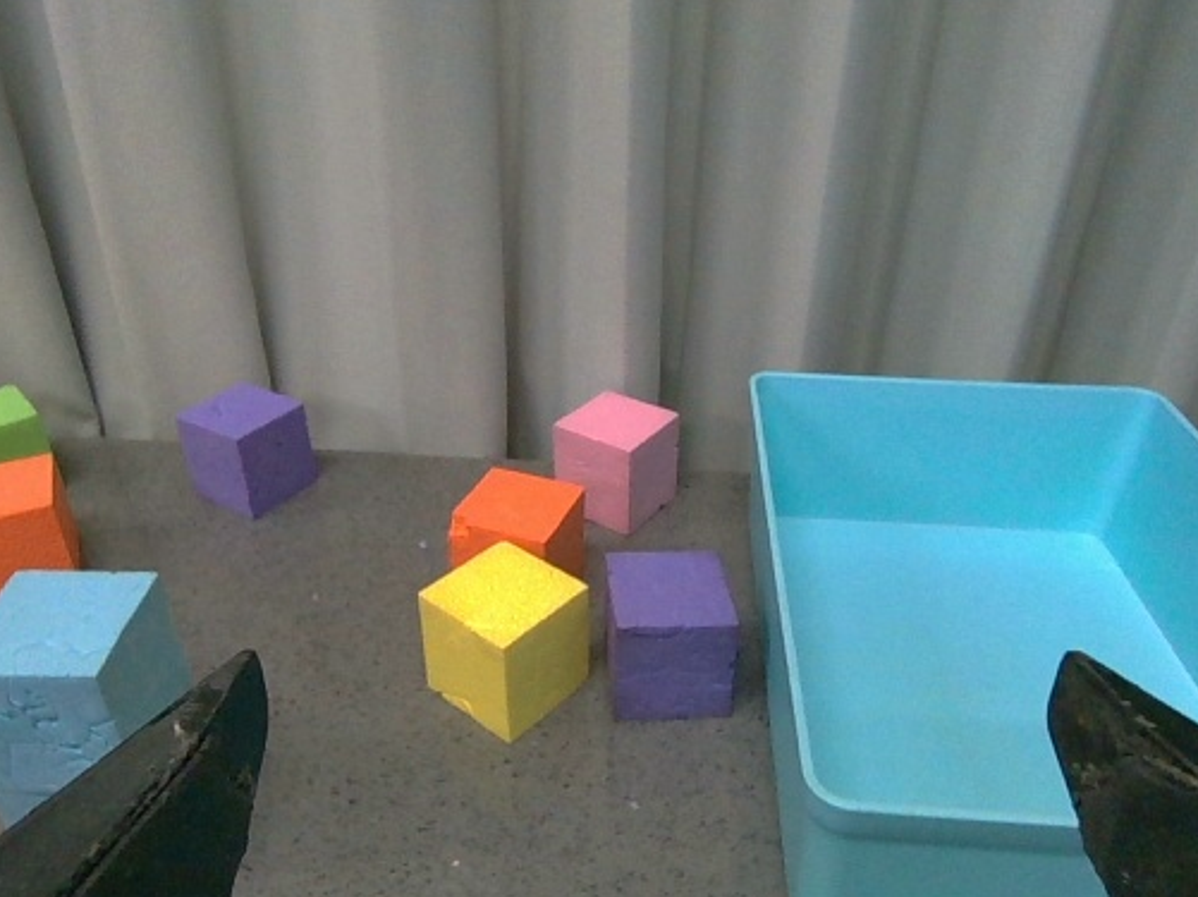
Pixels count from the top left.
**Question:** To bring the teal bin @ <955, 534> to the yellow cube @ <503, 620>, should the robot move it toward the left or the right side of the image?
**Answer:** left

**Question:** Does the width of the yellow cube @ <503, 620> fall short of 20cm? True or false?
**Answer:** true

